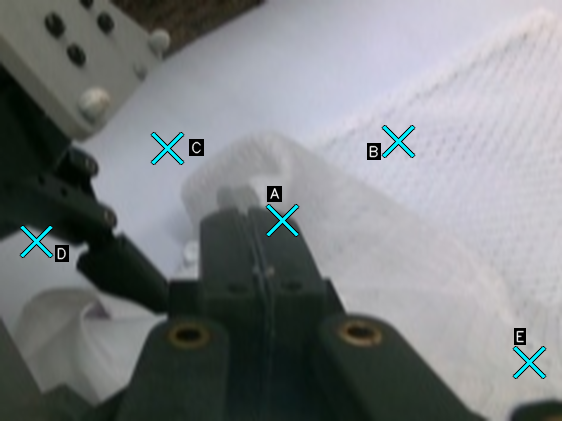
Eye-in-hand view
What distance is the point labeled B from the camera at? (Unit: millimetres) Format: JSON {"answer_mm": 288}
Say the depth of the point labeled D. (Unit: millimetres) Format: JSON {"answer_mm": 259}
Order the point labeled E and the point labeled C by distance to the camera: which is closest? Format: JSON {"answer": "point labeled E"}
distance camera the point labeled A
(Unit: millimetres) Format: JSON {"answer_mm": 120}
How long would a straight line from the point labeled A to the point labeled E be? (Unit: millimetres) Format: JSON {"answer_mm": 144}
